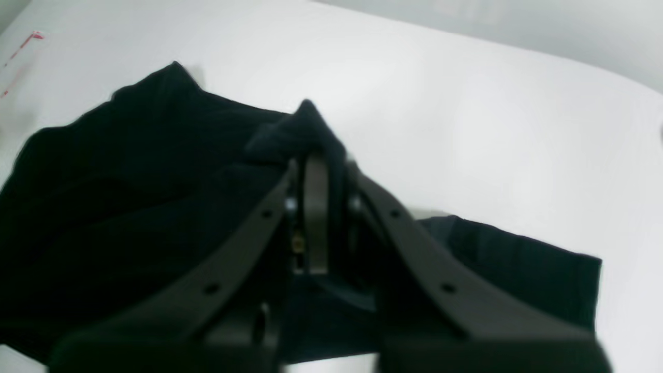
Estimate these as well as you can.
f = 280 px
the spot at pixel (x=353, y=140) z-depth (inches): 13.8
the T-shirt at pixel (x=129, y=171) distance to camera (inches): 11.5
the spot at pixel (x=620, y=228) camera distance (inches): 11.6
